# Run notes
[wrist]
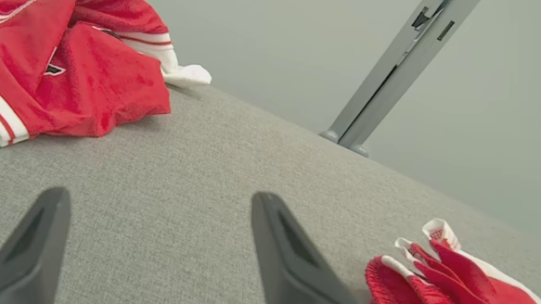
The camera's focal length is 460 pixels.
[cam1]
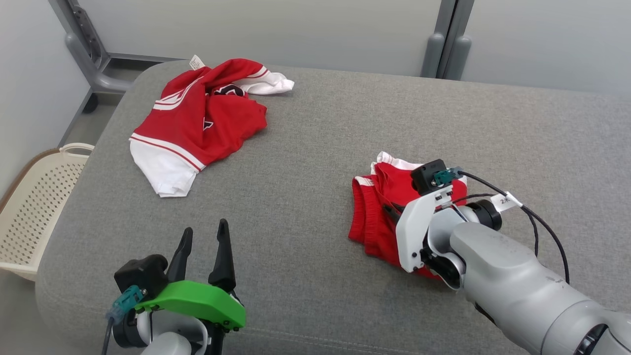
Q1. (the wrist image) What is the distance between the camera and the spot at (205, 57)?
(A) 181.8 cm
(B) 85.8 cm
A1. B

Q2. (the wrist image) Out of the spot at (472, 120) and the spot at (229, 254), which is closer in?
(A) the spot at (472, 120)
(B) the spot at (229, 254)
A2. B

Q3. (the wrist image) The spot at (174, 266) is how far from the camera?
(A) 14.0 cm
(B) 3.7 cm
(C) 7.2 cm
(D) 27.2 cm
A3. D

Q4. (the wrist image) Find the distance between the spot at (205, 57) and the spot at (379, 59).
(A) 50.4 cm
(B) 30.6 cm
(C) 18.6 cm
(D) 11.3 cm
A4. B

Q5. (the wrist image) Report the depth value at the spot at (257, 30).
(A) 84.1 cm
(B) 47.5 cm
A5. A

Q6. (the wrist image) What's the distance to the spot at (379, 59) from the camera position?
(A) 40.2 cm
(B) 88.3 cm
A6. B

